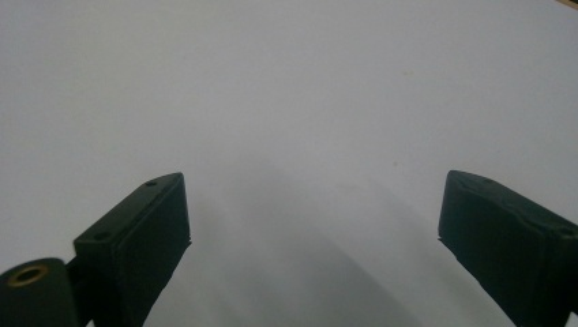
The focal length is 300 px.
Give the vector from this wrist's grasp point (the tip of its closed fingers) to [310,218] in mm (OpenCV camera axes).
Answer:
(1, 18, 19)

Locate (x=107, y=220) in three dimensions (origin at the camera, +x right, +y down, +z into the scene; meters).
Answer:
(-0.040, 0.013, 0.065)

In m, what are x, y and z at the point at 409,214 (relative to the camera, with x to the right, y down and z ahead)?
(0.057, 0.024, 0.140)

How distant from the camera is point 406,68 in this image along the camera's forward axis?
0.676 ft

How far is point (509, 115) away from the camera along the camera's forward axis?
19.2 cm

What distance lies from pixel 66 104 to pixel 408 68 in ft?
0.68

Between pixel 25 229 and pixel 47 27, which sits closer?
pixel 25 229

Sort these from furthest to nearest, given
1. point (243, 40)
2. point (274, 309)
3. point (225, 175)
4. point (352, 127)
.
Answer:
point (243, 40) > point (352, 127) > point (225, 175) > point (274, 309)

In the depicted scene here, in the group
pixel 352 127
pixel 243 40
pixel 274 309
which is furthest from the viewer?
pixel 243 40

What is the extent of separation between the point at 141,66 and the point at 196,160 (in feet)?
0.26

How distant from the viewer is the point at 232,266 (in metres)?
0.12

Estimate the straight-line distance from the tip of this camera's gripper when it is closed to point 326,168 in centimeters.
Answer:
3.8

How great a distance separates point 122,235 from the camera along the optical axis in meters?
0.06

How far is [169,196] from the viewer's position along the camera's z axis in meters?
0.08

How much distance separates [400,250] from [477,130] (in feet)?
0.34

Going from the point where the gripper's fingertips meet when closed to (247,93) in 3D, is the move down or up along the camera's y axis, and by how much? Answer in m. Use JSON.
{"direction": "up", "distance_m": 0.047}

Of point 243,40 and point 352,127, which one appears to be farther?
point 243,40

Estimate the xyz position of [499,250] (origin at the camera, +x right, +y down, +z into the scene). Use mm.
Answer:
(50, 20, 69)

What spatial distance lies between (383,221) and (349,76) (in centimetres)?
10.1

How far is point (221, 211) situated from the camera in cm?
12.8

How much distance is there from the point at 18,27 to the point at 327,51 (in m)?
0.19

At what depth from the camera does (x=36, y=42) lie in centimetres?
17.3

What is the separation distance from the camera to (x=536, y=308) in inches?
2.38

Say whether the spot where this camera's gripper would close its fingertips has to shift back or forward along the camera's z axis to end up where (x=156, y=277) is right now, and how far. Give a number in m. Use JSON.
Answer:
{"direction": "back", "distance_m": 0.042}

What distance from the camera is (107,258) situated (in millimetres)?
56

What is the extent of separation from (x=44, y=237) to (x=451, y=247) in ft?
0.47

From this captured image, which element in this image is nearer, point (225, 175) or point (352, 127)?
point (225, 175)
